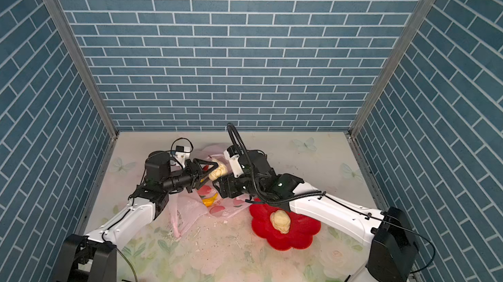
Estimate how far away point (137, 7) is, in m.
0.834
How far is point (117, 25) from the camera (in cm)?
87.6
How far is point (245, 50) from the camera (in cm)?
94.3
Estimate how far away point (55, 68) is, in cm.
85.2
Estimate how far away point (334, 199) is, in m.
0.530
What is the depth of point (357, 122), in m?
1.212
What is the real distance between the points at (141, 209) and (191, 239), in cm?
36.6
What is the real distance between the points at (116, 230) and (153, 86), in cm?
72.9
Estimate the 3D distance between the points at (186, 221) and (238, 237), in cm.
20.4
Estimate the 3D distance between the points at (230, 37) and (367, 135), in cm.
77.5
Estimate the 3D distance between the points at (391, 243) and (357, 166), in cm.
76.0
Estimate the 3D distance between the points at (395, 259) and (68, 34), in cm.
112.3
